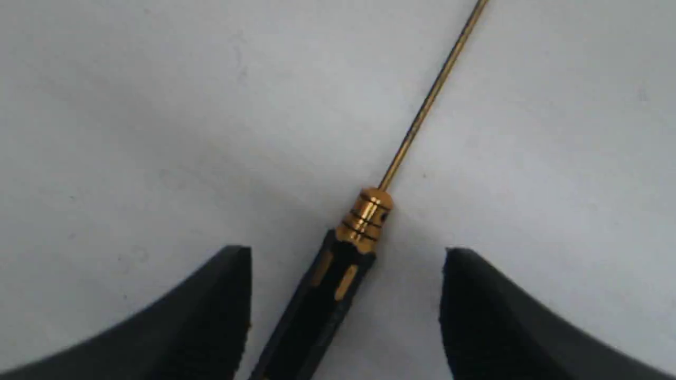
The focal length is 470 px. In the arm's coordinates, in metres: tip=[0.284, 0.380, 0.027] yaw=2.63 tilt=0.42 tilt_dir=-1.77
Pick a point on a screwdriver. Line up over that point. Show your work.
Screwdriver: at (320, 302)
Spot straight below the gripper: (359, 261)
Offset right in the image ≈ -0.013 m
Offset up in the image ≈ -0.014 m
Image right, in the arm's axes = (cos(yaw), sin(yaw)) = (cos(2.63), sin(2.63)) = (-0.872, 0.490)
Image up, in the arm's axes = (-sin(yaw), cos(yaw)) = (-0.490, -0.872)
Move = offset right × image right + offset up × image up = -0.013 × (-0.872, 0.490) + (-0.014) × (-0.490, -0.872) = (0.018, 0.006) m
New position = tip + move = (0.284, 0.380) + (0.018, 0.006) = (0.302, 0.386) m
Distance to move = √(0.018² + 0.006²) = 0.019 m
Already lined up (within 0.02 m)? 0.019 < 0.02, so yes
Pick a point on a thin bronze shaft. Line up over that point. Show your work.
Thin bronze shaft: at (423, 111)
Spot straight below the gripper: (359, 261)
Offset right in the image ≈ 0.020 m
Offset up in the image ≈ 0.052 m
Image right, in the arm's axes = (cos(yaw), sin(yaw)) = (cos(2.63), sin(2.63)) = (-0.872, 0.490)
Image up, in the arm's axes = (-sin(yaw), cos(yaw)) = (-0.490, -0.872)
Move = offset right × image right + offset up × image up = 0.020 × (-0.872, 0.490) + 0.052 × (-0.490, -0.872) = (-0.043, -0.036) m
New position = tip + move = (0.284, 0.380) + (-0.043, -0.036) = (0.241, 0.344) m
Distance to move = √((-0.043)² + (-0.036)²) = 0.056 m
Already lined up (within 0.02 m)? 0.056 ≥ 0.02, so no
